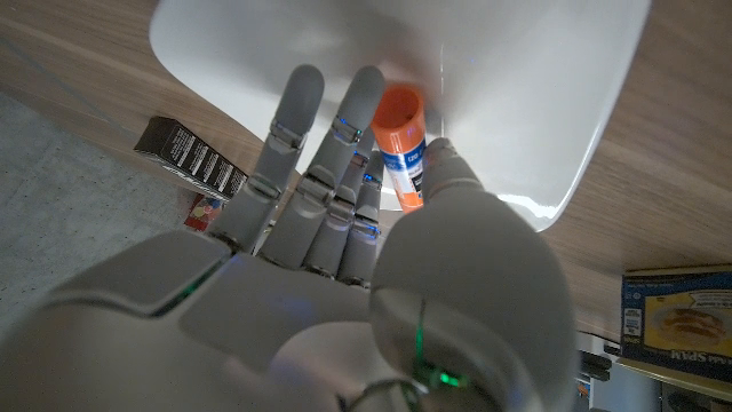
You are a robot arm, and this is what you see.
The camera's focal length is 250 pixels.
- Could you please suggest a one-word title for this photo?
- Grasping
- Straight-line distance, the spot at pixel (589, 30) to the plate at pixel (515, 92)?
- 2.7 cm
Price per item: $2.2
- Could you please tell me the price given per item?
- $2.2 per item
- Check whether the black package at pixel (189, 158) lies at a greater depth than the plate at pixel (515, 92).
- Yes
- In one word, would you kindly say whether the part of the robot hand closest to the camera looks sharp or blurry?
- Blurry
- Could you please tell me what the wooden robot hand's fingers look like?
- The robot hand doesn't look wooden; its fingers are smooth and grey with visible joints.
